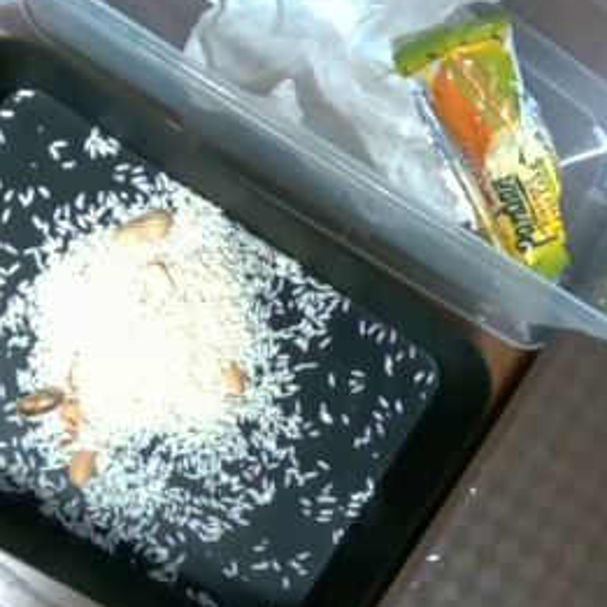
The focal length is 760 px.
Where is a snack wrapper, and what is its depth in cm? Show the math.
Position in the image: (459, 66)
Endpoints: (453, 169), (547, 135)
Apparent size = √((547 - 453)² + (169 - 135)²) = 100 px
Real size ≈ 4.7 cm
Depth = focal length · real size / apparent size = 760 · 4.7 / 100 = 35.7 cm
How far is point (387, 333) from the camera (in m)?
0.379
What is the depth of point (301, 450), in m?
0.374
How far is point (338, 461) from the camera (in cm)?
37.8
